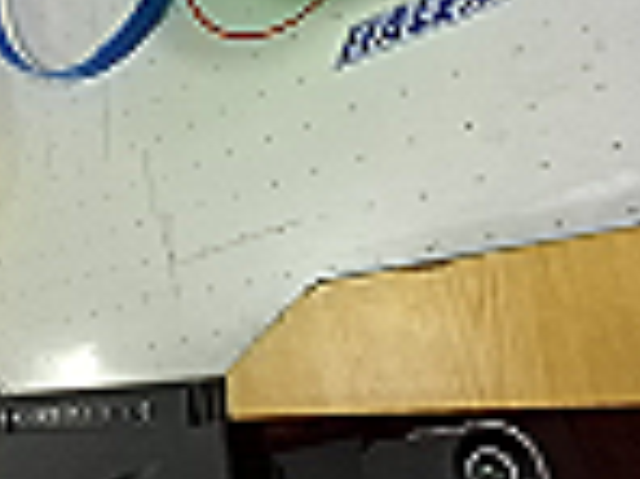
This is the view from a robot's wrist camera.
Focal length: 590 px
Prompt: the depth at the spot at pixel (158, 145)? I need it in millimeters. No need to be exact.
Response: ~364 mm.

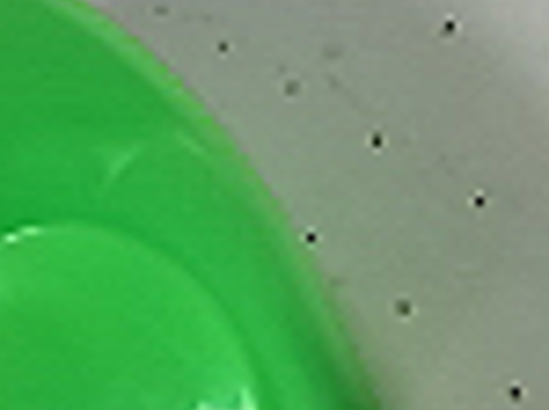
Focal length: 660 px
Prompt: the depth at the spot at pixel (69, 3)? I need it in millimeters. No need to be exact.
Response: ~105 mm.

